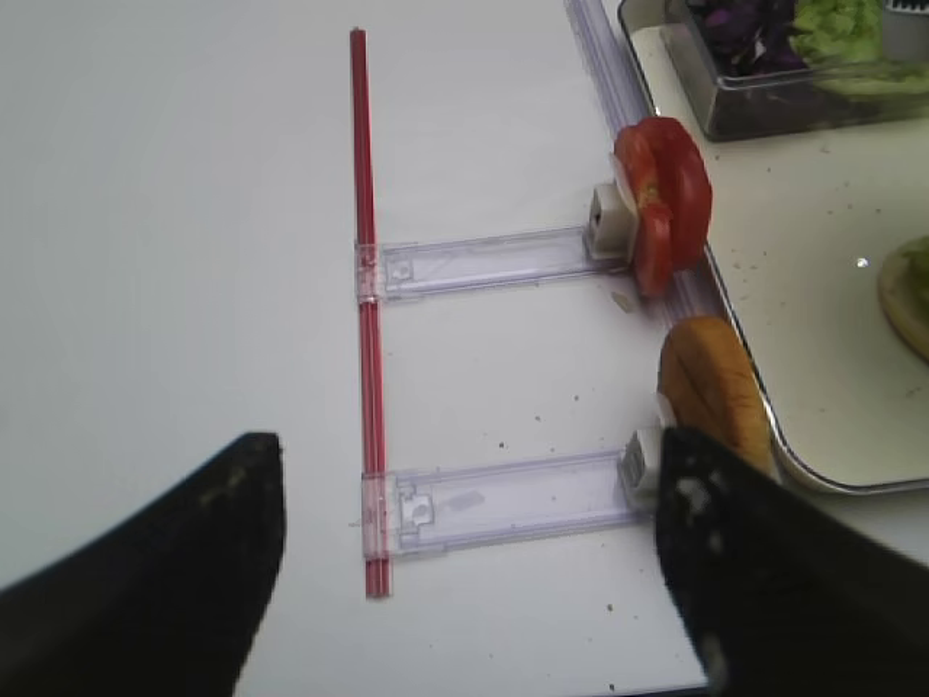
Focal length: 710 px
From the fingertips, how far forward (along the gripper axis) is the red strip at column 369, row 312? approx. 10 inches
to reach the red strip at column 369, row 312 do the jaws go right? no
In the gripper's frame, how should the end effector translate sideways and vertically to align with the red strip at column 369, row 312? 2 inches to the left, 3 inches down
